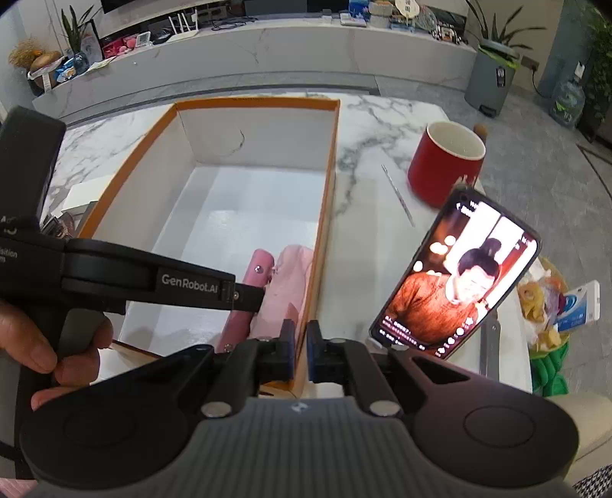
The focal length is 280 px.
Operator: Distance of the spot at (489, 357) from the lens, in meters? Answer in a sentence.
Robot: The camera is separated from the spot at (489, 357) by 0.239 meters.
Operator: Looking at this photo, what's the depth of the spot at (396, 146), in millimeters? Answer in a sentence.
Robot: Along the camera's viewing axis, the spot at (396, 146) is 411 millimeters out.
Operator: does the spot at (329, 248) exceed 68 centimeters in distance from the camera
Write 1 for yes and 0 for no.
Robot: 0
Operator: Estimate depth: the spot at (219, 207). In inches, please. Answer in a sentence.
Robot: Along the camera's viewing axis, the spot at (219, 207) is 13.7 inches out.
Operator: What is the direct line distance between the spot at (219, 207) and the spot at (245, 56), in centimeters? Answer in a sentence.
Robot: The spot at (219, 207) and the spot at (245, 56) are 138.8 centimeters apart.
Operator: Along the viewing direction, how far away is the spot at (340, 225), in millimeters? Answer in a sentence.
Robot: The camera sees the spot at (340, 225) at a depth of 330 millimeters.
